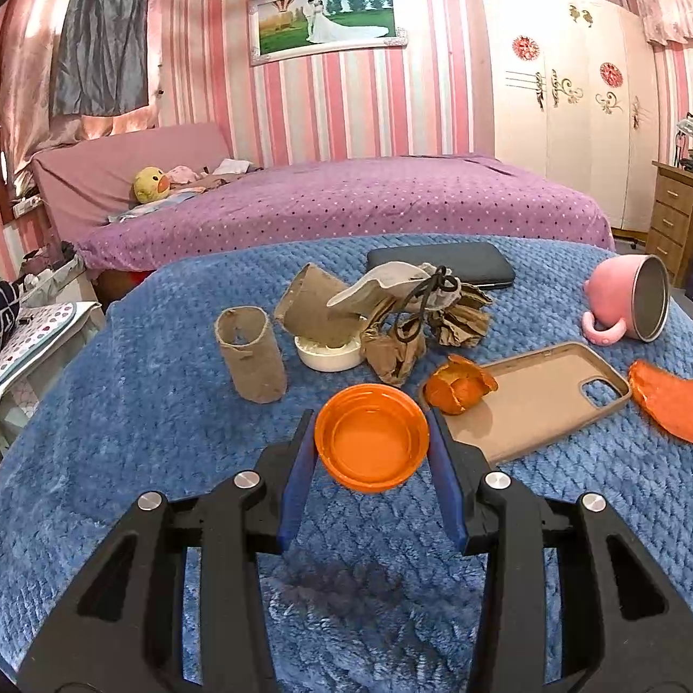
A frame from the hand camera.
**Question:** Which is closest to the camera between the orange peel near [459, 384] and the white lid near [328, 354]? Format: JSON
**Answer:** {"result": "orange peel"}

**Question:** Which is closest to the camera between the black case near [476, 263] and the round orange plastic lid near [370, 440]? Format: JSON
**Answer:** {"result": "round orange plastic lid"}

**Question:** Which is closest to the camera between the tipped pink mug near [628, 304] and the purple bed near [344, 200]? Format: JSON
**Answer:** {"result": "tipped pink mug"}

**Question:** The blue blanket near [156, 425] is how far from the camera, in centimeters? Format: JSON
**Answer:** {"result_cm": 19.6}

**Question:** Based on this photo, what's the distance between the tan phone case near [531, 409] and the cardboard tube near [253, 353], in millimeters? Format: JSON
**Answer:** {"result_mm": 177}

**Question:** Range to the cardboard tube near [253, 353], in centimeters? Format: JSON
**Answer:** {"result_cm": 19.2}

